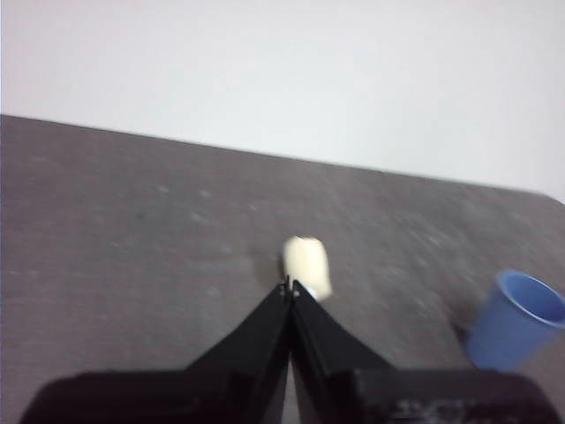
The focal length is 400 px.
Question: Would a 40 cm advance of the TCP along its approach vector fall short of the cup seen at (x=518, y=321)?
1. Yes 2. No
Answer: 2

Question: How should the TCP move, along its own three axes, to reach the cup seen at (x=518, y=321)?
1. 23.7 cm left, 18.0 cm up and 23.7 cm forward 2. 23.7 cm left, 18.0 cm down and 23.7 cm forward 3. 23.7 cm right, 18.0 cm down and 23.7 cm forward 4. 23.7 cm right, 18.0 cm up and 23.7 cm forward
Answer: 3

